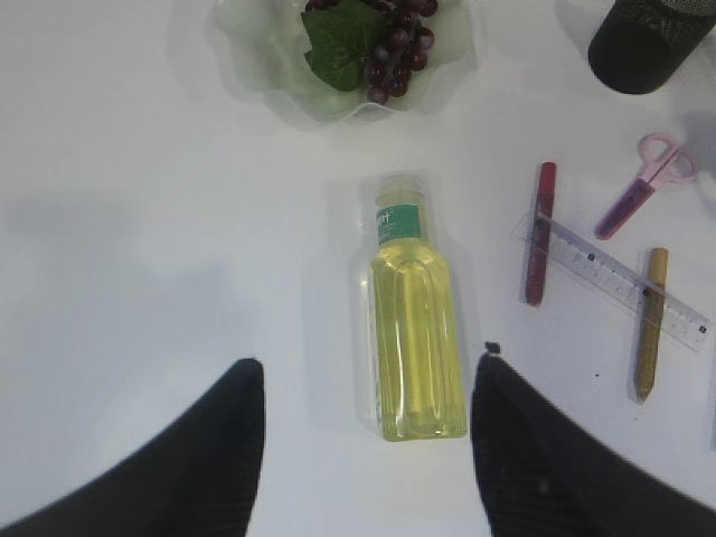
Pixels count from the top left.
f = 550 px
| distance from camera to the plate @ 269,78 | 19.2 inches |
| the bottle @ 414,336 camera range | 15.9 inches |
| farther object (the spot at 233,144 | the spot at 425,339) | the spot at 233,144 |
